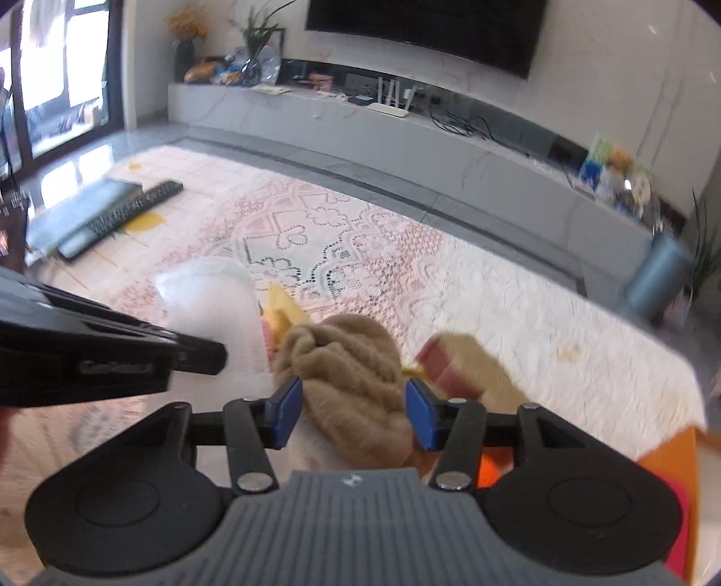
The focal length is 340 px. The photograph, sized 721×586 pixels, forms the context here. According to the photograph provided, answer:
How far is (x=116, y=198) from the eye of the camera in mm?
405

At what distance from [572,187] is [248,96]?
1.785 metres

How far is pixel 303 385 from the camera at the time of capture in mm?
178

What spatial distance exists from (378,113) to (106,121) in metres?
2.051

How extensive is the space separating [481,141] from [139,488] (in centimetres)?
169.2

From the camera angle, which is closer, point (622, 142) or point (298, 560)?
point (298, 560)

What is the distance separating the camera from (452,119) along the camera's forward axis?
1508 mm

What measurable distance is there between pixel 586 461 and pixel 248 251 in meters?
0.376

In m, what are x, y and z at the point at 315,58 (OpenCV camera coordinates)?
(-0.238, -1.426, 1.568)

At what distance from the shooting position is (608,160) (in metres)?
1.200

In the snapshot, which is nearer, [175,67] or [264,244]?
[264,244]

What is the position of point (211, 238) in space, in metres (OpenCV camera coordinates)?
(-0.177, -0.080, 0.380)

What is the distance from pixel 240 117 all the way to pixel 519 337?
6.543 ft

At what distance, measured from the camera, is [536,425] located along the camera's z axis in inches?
2.98

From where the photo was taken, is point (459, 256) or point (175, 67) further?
point (175, 67)

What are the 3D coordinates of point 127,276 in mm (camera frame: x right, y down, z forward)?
(-255, -31, 314)

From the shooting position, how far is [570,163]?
1.372 meters

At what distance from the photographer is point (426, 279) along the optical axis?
0.387 meters

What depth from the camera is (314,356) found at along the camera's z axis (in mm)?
183

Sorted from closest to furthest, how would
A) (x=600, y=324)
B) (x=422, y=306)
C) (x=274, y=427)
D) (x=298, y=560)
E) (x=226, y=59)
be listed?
(x=298, y=560)
(x=274, y=427)
(x=422, y=306)
(x=600, y=324)
(x=226, y=59)

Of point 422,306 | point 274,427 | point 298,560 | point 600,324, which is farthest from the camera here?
point 600,324

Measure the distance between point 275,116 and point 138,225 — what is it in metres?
1.574

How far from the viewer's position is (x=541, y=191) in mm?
1307
